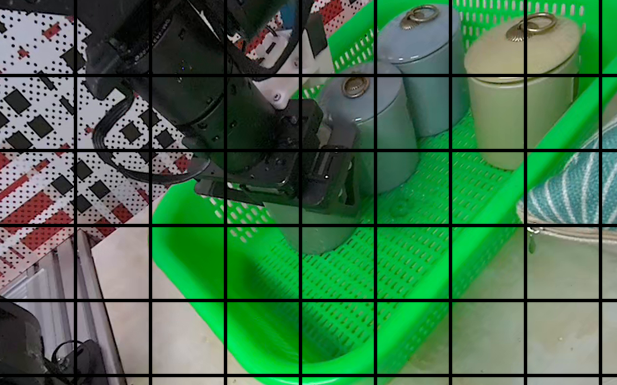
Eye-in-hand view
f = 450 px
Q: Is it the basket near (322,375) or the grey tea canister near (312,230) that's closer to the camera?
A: basket
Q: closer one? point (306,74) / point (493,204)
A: point (493,204)
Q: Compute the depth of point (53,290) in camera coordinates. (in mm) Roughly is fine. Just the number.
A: 538
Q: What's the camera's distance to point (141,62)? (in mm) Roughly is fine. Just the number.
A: 251
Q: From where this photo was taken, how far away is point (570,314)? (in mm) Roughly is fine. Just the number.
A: 301
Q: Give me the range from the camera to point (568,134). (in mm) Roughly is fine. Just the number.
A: 282
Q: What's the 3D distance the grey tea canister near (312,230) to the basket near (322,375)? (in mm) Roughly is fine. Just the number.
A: 177
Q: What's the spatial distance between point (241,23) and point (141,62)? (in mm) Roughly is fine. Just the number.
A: 60
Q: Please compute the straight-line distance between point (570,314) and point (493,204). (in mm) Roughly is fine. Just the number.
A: 105
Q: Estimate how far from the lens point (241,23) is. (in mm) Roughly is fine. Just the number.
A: 270
